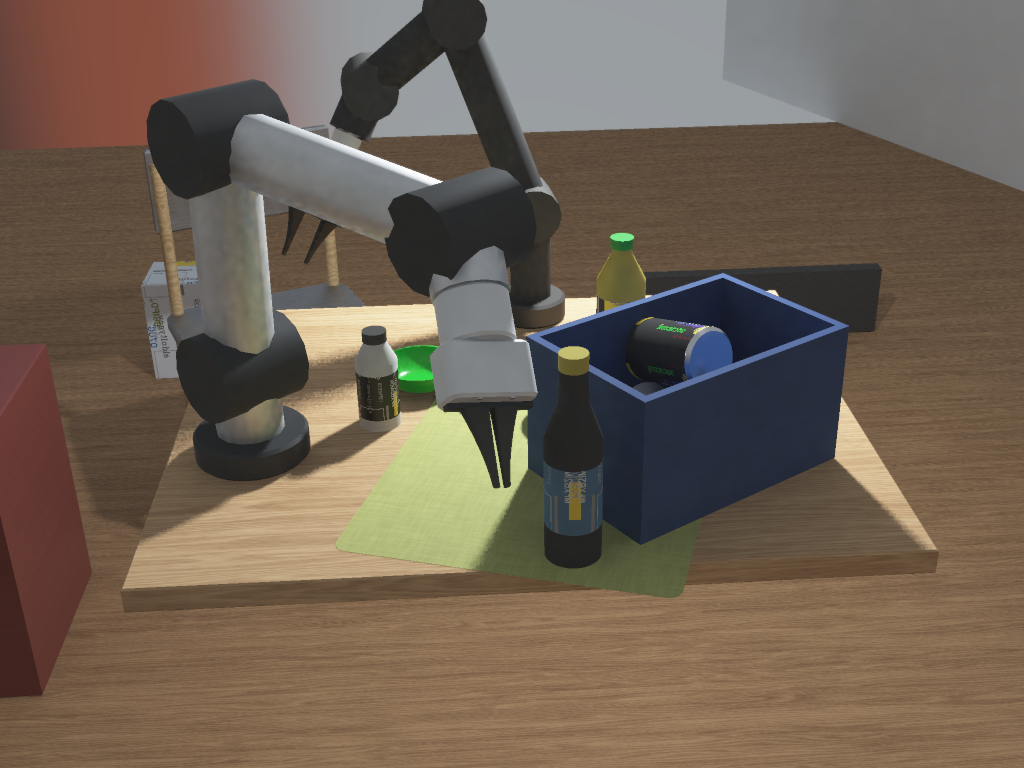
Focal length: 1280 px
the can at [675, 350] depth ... 141 centimeters
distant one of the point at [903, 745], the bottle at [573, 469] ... the point at [903, 745]
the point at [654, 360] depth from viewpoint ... 144 centimeters
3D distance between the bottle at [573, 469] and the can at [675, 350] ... 23 centimeters
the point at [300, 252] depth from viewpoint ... 460 centimeters
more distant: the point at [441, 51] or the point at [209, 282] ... the point at [441, 51]
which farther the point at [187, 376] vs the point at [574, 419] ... the point at [187, 376]
